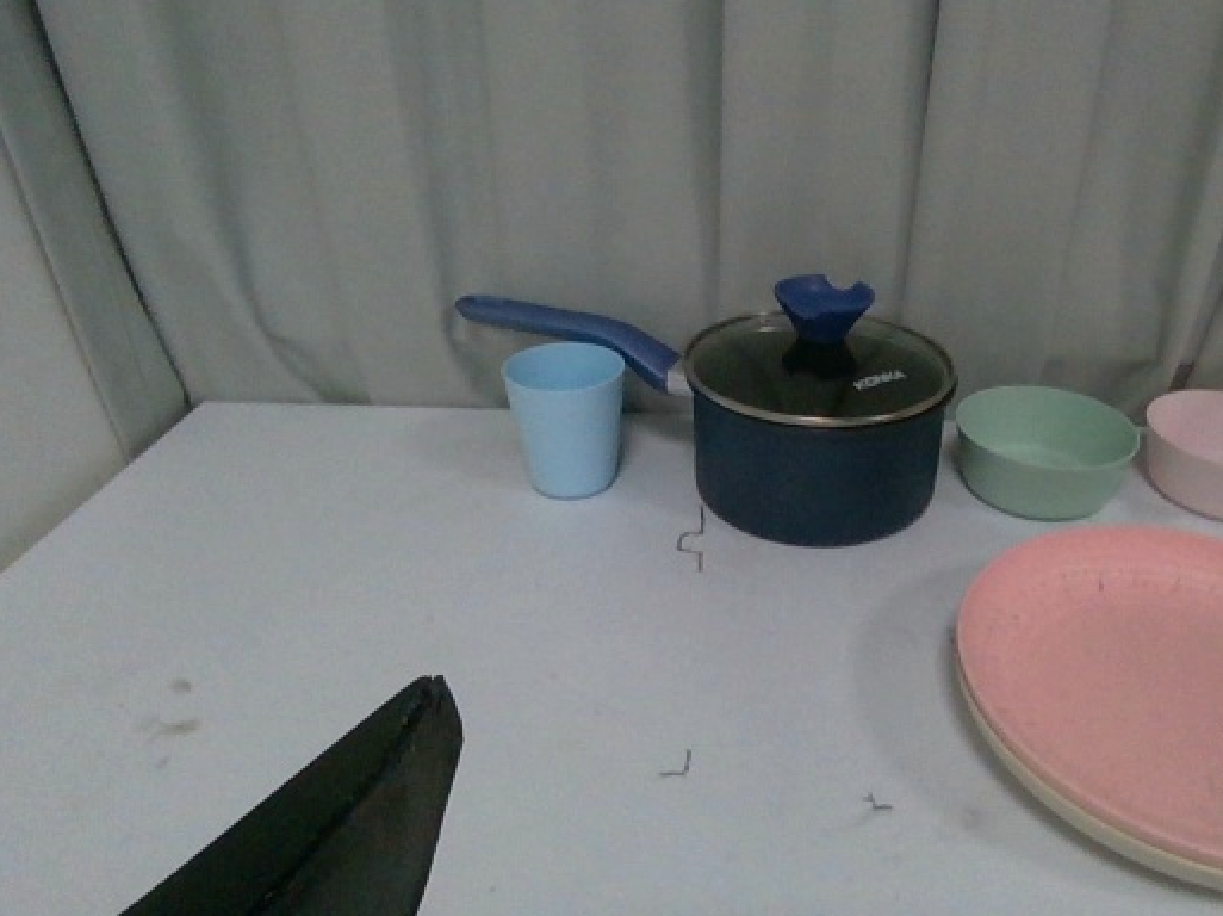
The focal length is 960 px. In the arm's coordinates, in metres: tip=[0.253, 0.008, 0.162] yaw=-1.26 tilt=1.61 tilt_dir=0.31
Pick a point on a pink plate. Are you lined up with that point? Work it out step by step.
Pink plate: pixel (1112, 645)
Going straight down, the gripper lands: below the picture
Error right in the picture ~ 0.196 m
Error up in the picture ~ 0.318 m
Picture right, in the arm's axes = (cos(yaw), sin(yaw)) = (cos(-1.26), sin(-1.26)) = (0.306, -0.952)
Picture up, in the arm's axes = (-sin(yaw), cos(yaw)) = (0.952, 0.306)
Move = error right * picture right + error up * picture up = 0.196 * (0.306, -0.952) + 0.318 * (0.952, 0.306) = (0.363, -0.089) m
New position = tip + move = (0.253, 0.008) + (0.363, -0.089) = (0.616, -0.081) m
Distance to move = sqrt(0.363**2 + (-0.089)**2) = 0.374 m
Lined up (within 0.02 m)? 0.374 >= 0.02, so no
